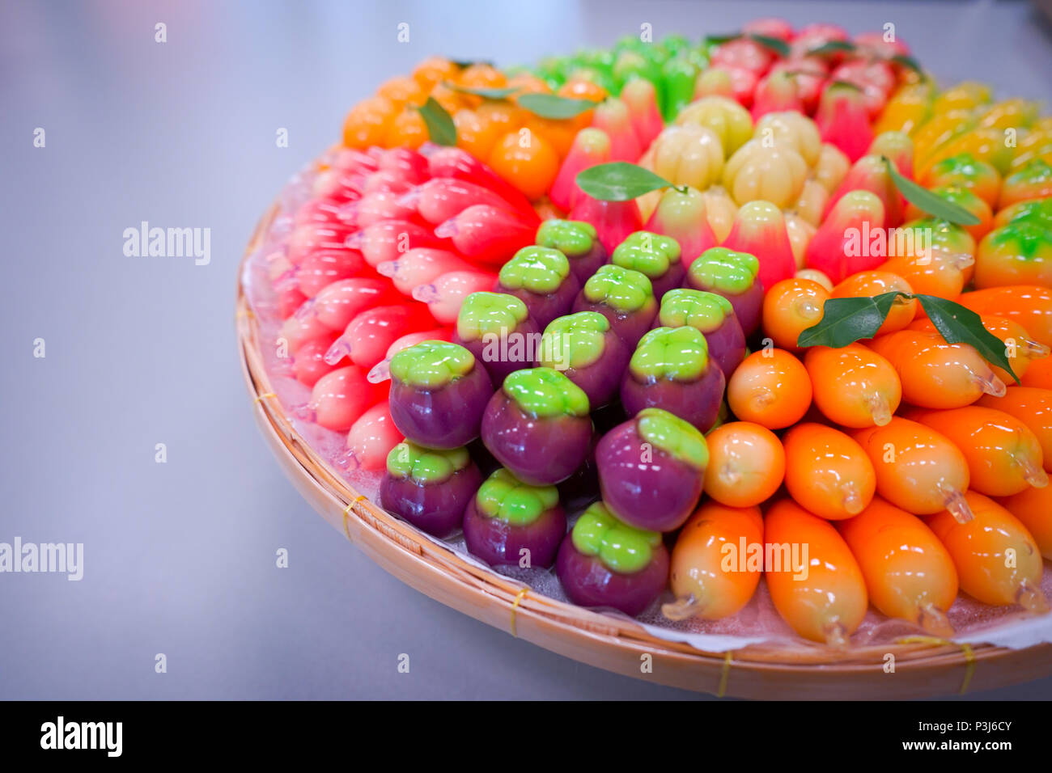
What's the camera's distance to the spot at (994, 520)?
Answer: Looks like 17.6 centimeters.
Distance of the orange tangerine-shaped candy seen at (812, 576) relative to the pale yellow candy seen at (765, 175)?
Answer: Just about 12.8 centimeters.
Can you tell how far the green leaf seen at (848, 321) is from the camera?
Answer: That's 18.9 centimeters.
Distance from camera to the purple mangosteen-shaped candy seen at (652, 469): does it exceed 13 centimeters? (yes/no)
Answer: Yes.
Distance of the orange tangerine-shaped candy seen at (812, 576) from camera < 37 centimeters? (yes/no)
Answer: Yes.
